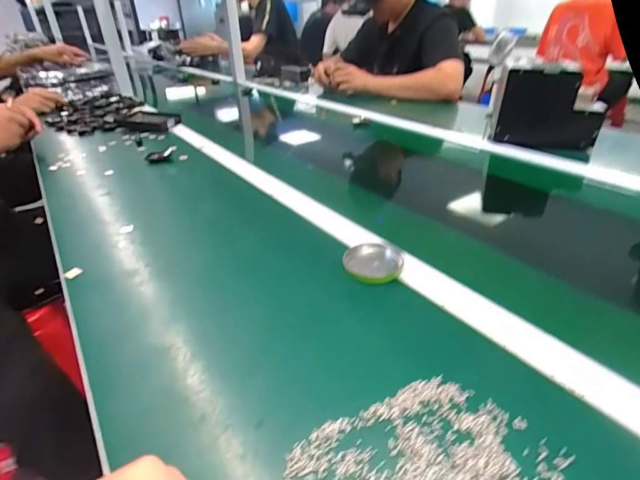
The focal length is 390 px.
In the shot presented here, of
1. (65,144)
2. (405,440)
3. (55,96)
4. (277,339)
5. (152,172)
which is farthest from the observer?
(55,96)

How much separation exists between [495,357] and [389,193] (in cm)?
135.7

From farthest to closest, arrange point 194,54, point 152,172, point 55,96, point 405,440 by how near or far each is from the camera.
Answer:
point 194,54, point 55,96, point 152,172, point 405,440

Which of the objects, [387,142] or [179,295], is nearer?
[179,295]

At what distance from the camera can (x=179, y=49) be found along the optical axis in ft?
6.243

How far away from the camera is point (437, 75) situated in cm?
116.8

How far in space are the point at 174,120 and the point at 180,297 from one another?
0.525 meters

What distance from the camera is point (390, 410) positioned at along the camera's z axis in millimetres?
282

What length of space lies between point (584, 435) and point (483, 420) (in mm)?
71

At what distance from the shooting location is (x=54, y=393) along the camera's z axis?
712mm

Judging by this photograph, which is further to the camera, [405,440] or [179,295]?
[179,295]

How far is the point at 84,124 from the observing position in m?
1.028

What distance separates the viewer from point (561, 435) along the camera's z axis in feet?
0.909

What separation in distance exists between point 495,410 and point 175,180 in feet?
2.084

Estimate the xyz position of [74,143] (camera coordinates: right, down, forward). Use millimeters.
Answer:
(-601, -236, 949)

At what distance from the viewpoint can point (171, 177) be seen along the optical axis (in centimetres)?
72.9

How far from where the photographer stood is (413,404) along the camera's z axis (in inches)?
11.26

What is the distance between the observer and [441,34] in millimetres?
1268

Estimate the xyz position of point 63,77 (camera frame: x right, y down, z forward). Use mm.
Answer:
(-830, -525, 1254)

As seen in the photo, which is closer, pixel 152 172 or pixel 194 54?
pixel 152 172

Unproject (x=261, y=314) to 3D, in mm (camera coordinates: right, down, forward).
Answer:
(-91, 116, 603)

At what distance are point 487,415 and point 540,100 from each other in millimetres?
670

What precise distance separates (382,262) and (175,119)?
76.0 centimetres
